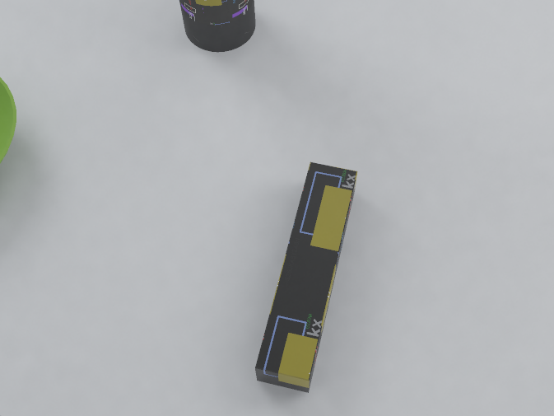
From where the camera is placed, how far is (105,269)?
643 millimetres

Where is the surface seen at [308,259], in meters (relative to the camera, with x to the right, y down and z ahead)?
(0.026, 0.042, 0.604)

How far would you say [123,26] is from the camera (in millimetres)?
781

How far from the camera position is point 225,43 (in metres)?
0.75

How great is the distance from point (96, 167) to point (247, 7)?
8.59 inches

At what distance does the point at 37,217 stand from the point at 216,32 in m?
0.25

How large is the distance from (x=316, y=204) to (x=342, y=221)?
0.03m

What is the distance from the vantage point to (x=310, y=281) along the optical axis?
59.4 cm

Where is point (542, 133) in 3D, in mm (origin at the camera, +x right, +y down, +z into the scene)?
(257, -73, 704)

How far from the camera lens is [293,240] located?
612mm

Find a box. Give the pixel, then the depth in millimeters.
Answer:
(306, 278), 595 millimeters

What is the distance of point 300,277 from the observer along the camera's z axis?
0.60 m

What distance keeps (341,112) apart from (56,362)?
13.89 inches

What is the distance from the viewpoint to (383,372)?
593 mm

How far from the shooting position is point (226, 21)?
724 millimetres
